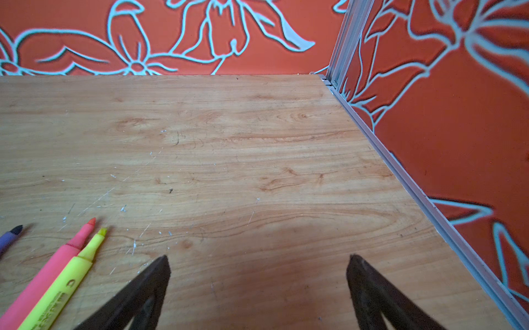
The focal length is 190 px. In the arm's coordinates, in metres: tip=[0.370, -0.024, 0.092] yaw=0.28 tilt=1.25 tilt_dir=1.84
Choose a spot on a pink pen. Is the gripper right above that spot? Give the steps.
Pink pen: pixel (54, 265)
Where the gripper would land: (252, 299)
Gap right in the image: about -0.157 m
Gap up in the image: about 0.019 m
Image right, in the arm's axes = (cos(yaw), sin(yaw)) = (cos(0.28), sin(0.28)) = (0.961, 0.276)
Image up, in the arm's axes = (-sin(yaw), cos(yaw)) = (-0.276, 0.961)
Move = gap right * image right + gap up * image up = -0.157 * (0.961, 0.276) + 0.019 * (-0.276, 0.961) = (-0.156, -0.025) m
Goal = tip + move = (0.370, -0.024) + (-0.156, -0.025) = (0.214, -0.049) m
Distance to move = sqrt((-0.156)^2 + (-0.025)^2) = 0.158 m
Lined up (within 0.02 m)? 0.158 >= 0.02, so no
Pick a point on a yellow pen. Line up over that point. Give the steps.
Yellow pen: pixel (46, 310)
Where the gripper would land: (252, 299)
Gap right in the image: about -0.144 m
Gap up in the image: about -0.008 m
Image right, in the arm's axes = (cos(yaw), sin(yaw)) = (cos(0.28), sin(0.28)) = (0.961, 0.276)
Image up, in the arm's axes = (-sin(yaw), cos(yaw)) = (-0.276, 0.961)
Move = gap right * image right + gap up * image up = -0.144 * (0.961, 0.276) + (-0.008) * (-0.276, 0.961) = (-0.136, -0.047) m
Goal = tip + move = (0.370, -0.024) + (-0.136, -0.047) = (0.234, -0.071) m
Distance to move = sqrt((-0.136)^2 + (-0.047)^2) = 0.144 m
Lined up before the move (within 0.02 m)? 0.144 >= 0.02, so no
